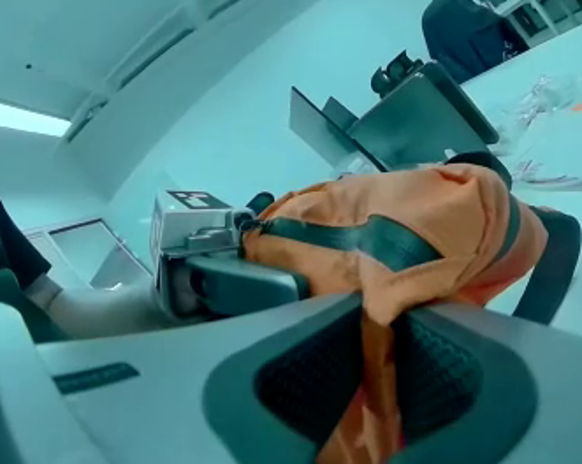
Question: Could you estimate how much farther the surface at (356, 51) is from the camera than the surface at (384, 72)?
[1] 62 cm
[2] 99 cm
Answer: [2] 99 cm

Question: Which is closer to the camera if you compare the backpack @ (400, 250) and the surface at (509, 136)?
[1] the backpack @ (400, 250)
[2] the surface at (509, 136)
Answer: [1] the backpack @ (400, 250)

Question: What's the distance from my viewpoint to the surface at (194, 146)?
[1] 202 cm
[2] 315 cm
[3] 767 cm
[4] 492 cm
Answer: [2] 315 cm

Question: farther from camera: the surface at (440, 83) than the surface at (224, 116)?
[1] Yes
[2] No
Answer: [2] No

Question: How far away does the surface at (152, 167) sit from the point where this was shot?
[1] 324 cm
[2] 1439 cm
[3] 682 cm
Answer: [1] 324 cm

Question: How distant is the surface at (356, 51) from the surface at (440, 83)?
[1] 316 cm
[2] 562 cm
[3] 1000 cm
Answer: [1] 316 cm

